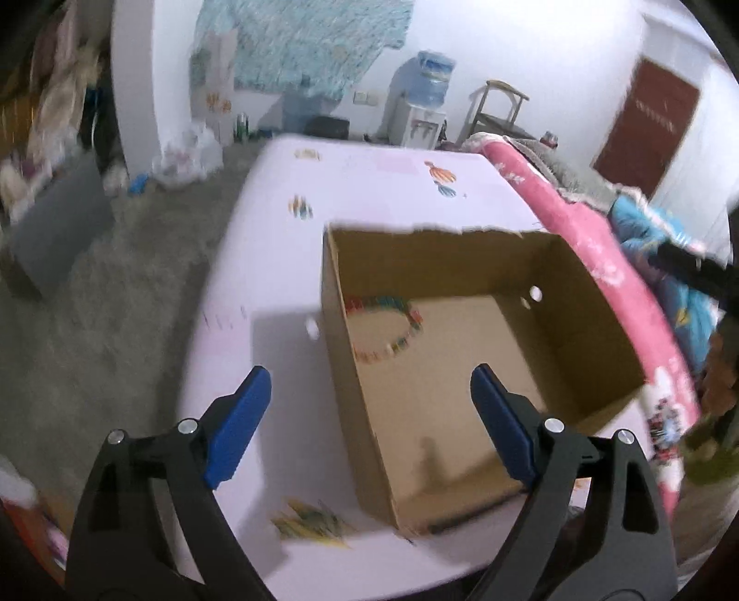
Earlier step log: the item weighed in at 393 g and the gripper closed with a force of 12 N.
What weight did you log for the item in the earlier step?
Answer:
393 g
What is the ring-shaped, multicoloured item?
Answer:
It looks like a beaded bracelet.
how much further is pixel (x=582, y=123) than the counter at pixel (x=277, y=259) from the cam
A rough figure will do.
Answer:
56 in
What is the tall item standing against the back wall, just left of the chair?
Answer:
It is a water dispenser with a large bottle on top.
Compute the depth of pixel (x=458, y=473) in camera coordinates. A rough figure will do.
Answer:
9 in
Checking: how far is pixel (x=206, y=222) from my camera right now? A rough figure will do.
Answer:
40 in
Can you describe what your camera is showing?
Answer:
Two gripper jaws with blue pads are held over a white table with an open cardboard box on it, in a room with a water dispenser, a chair and a reddish-brown door in the background.
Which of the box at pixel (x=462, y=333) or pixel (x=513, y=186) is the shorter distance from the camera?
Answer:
the box at pixel (x=462, y=333)
